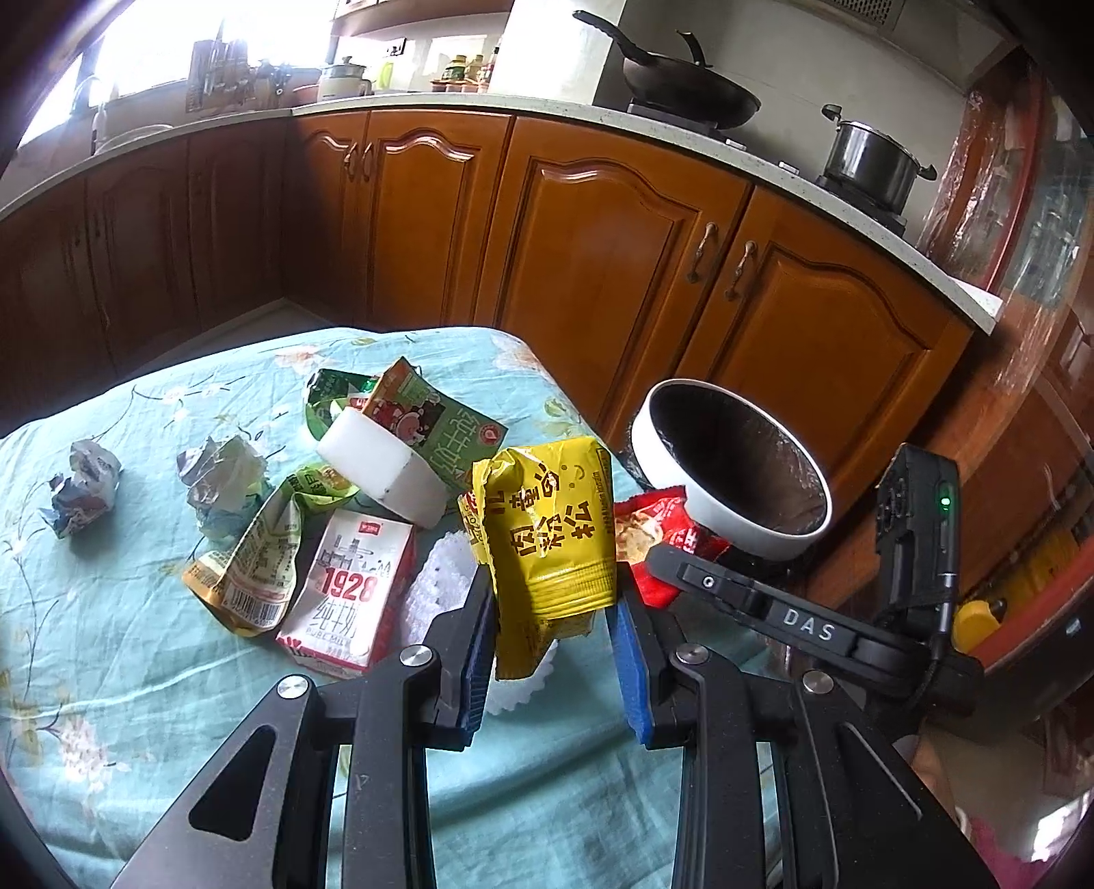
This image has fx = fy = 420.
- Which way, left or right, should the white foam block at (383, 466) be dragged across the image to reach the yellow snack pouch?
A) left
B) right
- B) right
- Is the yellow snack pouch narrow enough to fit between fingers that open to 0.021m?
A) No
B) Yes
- A) No
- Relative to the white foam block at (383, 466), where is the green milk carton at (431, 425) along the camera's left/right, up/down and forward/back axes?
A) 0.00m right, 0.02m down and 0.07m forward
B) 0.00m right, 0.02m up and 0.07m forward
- B) 0.00m right, 0.02m up and 0.07m forward
